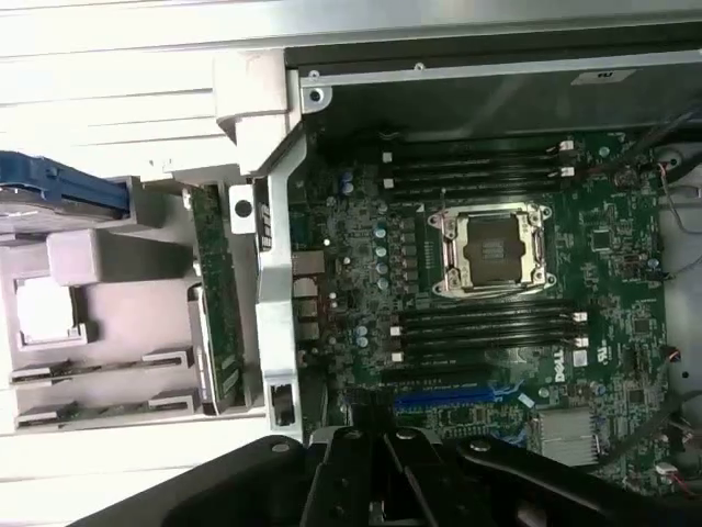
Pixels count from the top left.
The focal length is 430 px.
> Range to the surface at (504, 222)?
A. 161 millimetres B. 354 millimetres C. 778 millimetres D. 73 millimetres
B. 354 millimetres
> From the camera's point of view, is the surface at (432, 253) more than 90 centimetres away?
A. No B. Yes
A. No
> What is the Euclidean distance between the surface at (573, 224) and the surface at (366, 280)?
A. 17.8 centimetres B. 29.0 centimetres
A. 17.8 centimetres
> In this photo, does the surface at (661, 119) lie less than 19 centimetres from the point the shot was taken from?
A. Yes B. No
B. No
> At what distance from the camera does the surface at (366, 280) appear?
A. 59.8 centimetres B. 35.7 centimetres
B. 35.7 centimetres
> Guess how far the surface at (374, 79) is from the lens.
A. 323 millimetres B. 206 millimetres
B. 206 millimetres
